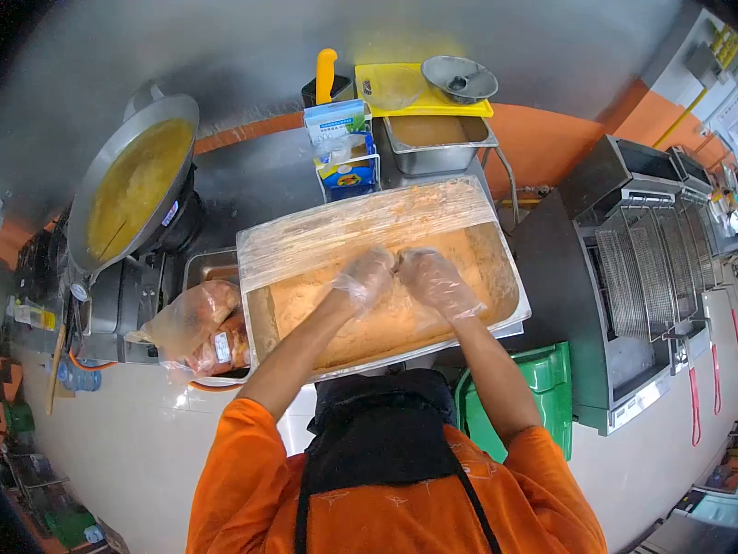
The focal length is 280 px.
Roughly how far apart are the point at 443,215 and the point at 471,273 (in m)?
0.179

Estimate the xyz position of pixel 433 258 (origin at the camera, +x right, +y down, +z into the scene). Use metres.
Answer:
(0.099, -0.029, 0.423)

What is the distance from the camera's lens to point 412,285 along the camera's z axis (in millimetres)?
440

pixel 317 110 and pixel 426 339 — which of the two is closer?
pixel 317 110

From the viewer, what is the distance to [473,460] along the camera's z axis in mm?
263

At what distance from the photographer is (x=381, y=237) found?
0.524m

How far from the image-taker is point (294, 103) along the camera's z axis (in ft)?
2.646

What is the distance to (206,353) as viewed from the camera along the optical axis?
0.539 metres

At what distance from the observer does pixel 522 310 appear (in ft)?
1.540

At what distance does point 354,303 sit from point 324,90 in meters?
0.417

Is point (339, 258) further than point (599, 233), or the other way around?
point (599, 233)

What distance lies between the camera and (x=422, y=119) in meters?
0.688

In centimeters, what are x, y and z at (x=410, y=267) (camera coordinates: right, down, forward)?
(6.5, -1.5, 44.5)

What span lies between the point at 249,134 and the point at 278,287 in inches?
24.93

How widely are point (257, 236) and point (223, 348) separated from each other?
25.6cm

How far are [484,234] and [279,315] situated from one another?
1.614ft

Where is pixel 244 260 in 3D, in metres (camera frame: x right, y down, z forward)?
(-0.248, -0.033, 0.524)

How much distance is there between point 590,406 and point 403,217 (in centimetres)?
76.3

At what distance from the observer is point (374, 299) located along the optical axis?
0.418 metres

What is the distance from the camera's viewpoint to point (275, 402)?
1.064ft

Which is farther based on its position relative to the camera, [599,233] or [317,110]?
[599,233]
